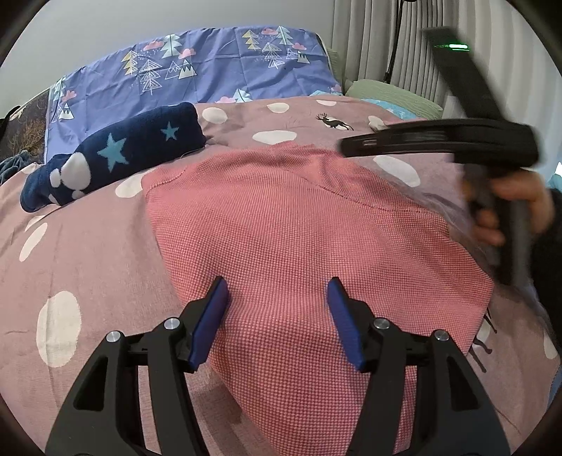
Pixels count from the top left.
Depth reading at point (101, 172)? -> about 232 millimeters
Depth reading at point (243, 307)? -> about 100 millimeters
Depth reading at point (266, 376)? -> about 77 millimeters
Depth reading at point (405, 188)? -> about 199 millimeters
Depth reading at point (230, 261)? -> about 119 millimeters
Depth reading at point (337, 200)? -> about 166 millimeters
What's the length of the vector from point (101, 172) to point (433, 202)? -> about 431 millimeters
